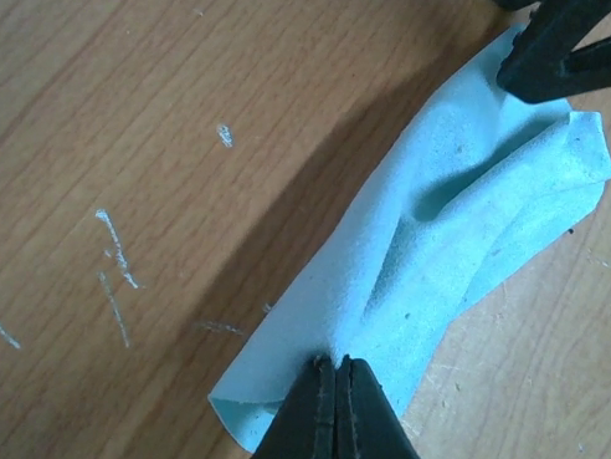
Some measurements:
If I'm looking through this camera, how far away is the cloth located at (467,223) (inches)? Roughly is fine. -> 5 in.
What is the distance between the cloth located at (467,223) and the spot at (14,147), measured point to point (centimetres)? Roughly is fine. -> 11 cm.
